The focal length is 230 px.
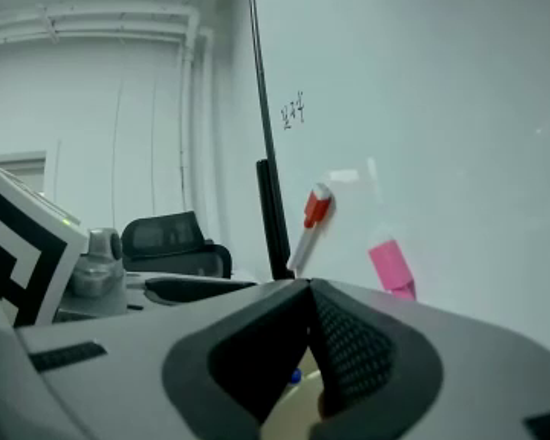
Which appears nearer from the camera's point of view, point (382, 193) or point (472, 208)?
point (472, 208)

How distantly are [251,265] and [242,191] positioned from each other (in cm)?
57.7

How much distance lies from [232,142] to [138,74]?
1.057 meters

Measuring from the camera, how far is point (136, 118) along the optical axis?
1.638 m

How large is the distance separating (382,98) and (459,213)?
0.069 meters

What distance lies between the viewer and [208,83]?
5.795ft

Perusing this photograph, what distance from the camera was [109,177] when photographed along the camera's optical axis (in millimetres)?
1583

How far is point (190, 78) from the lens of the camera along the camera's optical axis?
1.724 metres

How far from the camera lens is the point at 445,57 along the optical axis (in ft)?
0.206

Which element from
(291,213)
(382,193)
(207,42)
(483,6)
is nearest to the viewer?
(483,6)

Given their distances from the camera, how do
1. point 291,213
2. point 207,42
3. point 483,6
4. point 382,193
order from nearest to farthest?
point 483,6 → point 382,193 → point 291,213 → point 207,42

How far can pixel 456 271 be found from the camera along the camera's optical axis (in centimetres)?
8.2

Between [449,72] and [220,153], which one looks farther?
[220,153]

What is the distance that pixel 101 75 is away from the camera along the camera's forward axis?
1530 mm

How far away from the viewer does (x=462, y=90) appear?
0.062 m

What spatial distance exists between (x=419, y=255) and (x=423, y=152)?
0.049 meters

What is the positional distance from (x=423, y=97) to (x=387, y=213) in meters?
0.062

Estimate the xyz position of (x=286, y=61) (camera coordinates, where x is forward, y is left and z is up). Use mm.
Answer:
(193, -8, 154)

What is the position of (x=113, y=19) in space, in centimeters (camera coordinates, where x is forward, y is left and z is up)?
(130.8, 144.7, 155.5)

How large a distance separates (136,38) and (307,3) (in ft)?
8.029

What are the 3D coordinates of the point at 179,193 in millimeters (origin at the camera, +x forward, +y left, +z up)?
(1737, 732, 184)

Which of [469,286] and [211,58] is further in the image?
[211,58]

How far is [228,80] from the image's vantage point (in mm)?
1866
